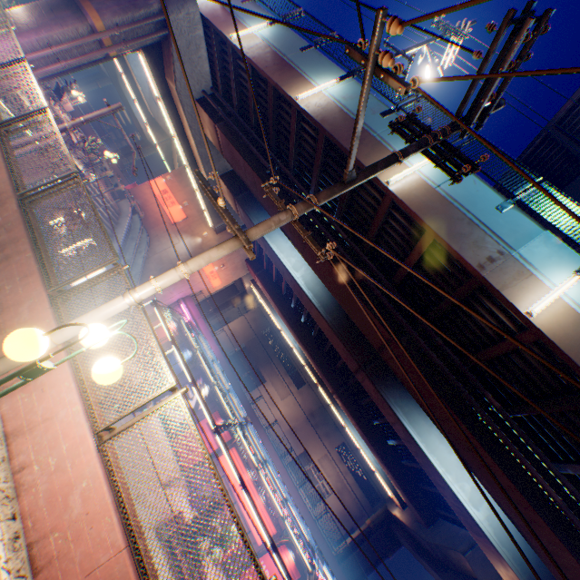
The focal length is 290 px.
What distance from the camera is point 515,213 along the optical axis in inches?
324

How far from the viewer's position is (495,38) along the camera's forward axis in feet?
14.5

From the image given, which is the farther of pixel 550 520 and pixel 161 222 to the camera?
pixel 161 222

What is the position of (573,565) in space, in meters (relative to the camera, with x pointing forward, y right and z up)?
(7.91, 7.69, -7.47)

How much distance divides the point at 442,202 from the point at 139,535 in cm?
979

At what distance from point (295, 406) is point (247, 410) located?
21.2m

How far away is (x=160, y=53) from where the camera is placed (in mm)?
14894

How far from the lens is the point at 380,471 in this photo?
27.3 m

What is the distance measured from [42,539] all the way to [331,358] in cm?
2427

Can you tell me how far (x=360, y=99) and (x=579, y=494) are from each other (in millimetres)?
11552

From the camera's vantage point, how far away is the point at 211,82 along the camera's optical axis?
1596 centimetres

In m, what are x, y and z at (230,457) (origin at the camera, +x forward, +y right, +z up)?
(11.93, -2.46, -6.86)

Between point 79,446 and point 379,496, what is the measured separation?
4702 cm

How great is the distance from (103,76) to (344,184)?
277 feet

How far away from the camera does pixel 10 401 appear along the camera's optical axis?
4094 mm

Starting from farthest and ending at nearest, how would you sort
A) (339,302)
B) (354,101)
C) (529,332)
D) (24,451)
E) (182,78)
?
(182,78) → (339,302) → (354,101) → (529,332) → (24,451)

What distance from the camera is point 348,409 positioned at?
2466 centimetres

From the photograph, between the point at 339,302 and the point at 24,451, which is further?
the point at 339,302

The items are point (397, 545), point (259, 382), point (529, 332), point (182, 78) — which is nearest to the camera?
point (529, 332)

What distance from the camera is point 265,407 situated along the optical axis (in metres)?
44.8

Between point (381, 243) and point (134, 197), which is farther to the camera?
point (134, 197)

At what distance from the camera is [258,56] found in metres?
11.9

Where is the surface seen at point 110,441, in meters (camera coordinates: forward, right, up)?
(3.85, -2.38, -2.01)
